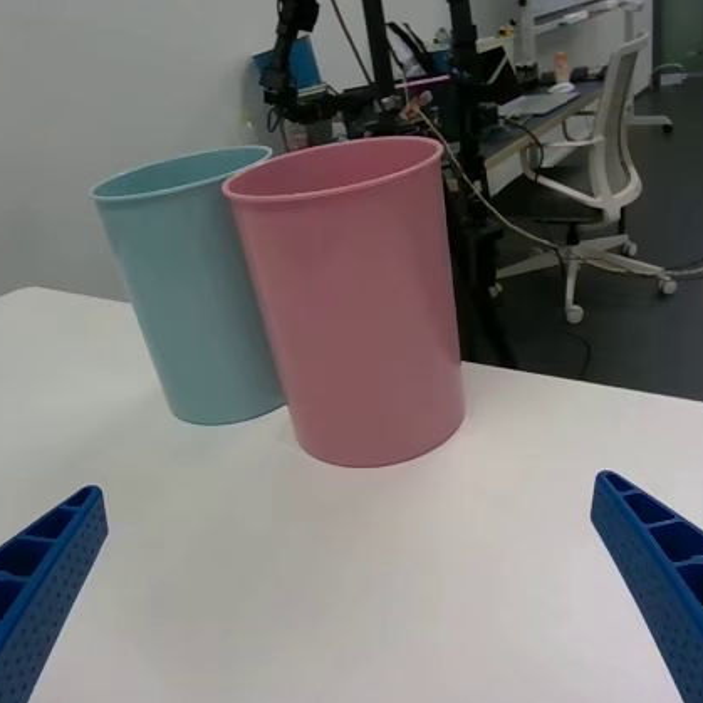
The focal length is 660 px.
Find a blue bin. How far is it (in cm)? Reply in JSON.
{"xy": [193, 282], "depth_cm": 54.5}
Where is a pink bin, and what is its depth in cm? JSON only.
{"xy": [354, 301], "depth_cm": 44.7}
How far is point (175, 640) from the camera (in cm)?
39.4
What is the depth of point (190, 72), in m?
1.921
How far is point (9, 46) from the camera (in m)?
1.512
